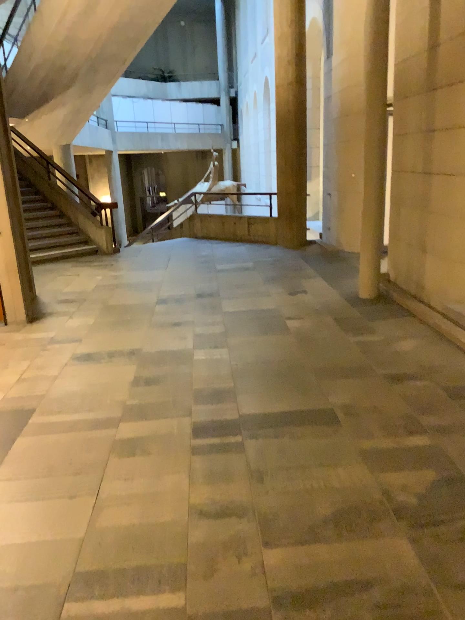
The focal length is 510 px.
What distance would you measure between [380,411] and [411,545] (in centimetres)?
117

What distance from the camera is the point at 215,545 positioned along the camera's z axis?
85.2 inches

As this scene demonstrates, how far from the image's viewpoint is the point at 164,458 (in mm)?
2828

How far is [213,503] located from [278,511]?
310 mm

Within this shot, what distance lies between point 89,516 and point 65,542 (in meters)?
0.18

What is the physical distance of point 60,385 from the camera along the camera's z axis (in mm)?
3879

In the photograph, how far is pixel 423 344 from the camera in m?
4.38

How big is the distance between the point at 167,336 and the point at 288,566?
301 centimetres

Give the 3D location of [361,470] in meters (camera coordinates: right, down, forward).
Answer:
(0.66, 0.85, 2.63)

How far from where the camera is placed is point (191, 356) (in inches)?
171

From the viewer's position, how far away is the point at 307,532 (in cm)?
221

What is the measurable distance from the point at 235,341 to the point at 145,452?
187 cm

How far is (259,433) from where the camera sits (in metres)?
3.04

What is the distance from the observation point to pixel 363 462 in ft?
8.84

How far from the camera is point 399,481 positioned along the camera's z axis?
252 cm

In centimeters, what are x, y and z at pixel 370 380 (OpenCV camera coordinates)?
(100, 55, 369)

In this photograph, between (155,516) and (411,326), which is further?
(411,326)

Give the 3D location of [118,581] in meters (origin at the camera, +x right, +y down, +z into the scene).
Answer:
(-0.44, 1.08, 2.00)

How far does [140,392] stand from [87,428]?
561 mm
